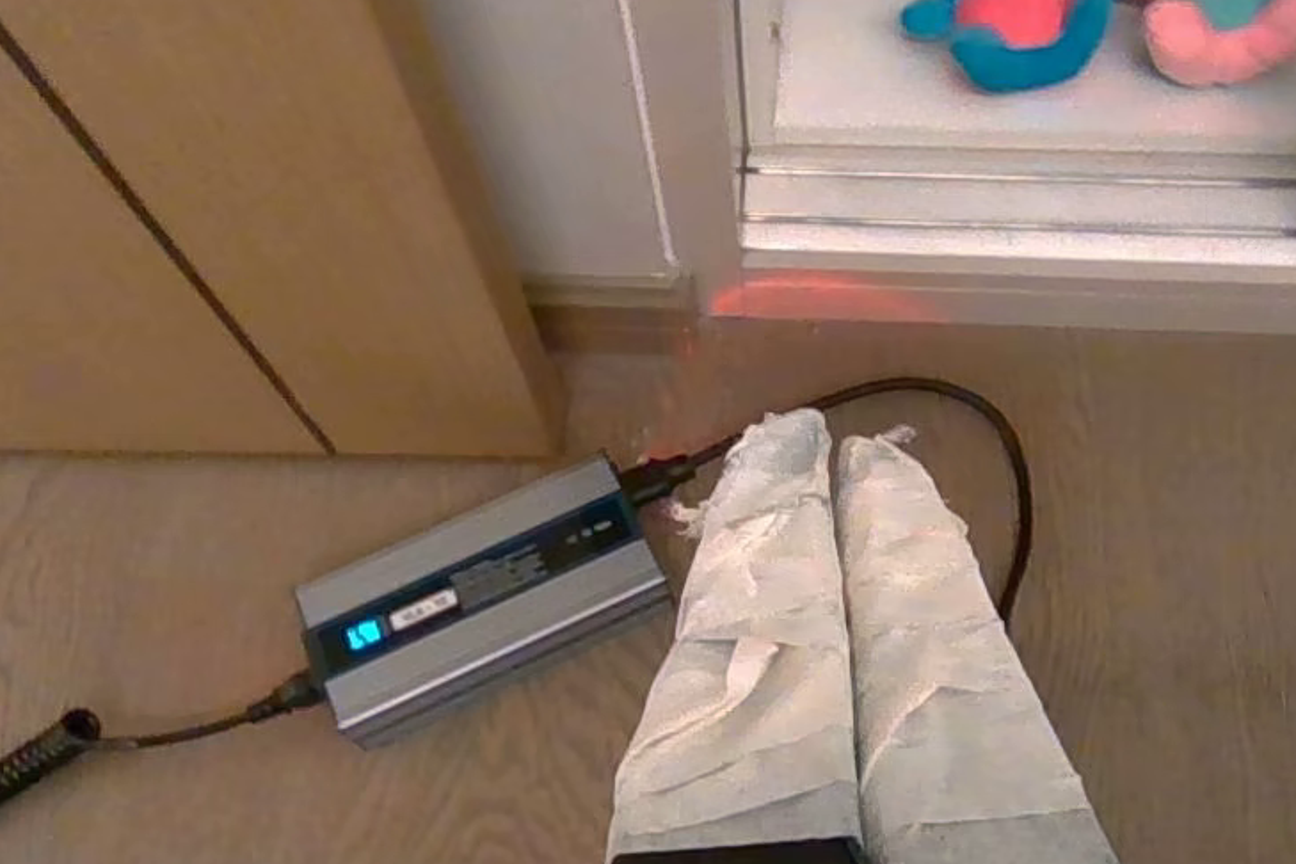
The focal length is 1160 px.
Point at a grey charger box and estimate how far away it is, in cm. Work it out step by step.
Position in the image: (530, 575)
Edge pixels: (314, 677), (641, 531)
Apparent span = √((641 − 314)² + (677 − 531)²) = 358 px
Real span ≈ 22.7 cm
Depth = focal length × real span / apparent span = 1160 × 22.7 / 358 = 73.6 cm
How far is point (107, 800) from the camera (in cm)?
76.9
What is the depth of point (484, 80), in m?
0.66
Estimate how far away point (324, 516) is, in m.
0.84
